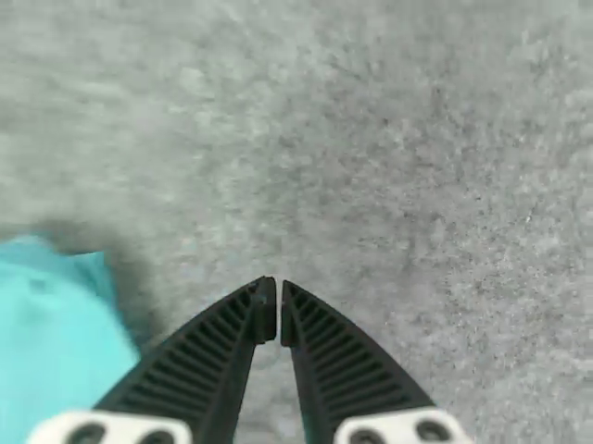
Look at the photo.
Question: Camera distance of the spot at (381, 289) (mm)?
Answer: about 159 millimeters

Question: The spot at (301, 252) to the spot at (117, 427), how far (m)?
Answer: about 0.096 meters

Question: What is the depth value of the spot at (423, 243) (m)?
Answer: about 0.159 meters

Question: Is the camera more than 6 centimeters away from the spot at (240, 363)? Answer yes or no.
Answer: yes

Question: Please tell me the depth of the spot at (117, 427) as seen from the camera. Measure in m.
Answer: about 0.066 meters

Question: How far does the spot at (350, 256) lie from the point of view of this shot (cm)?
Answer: about 15.7 centimeters

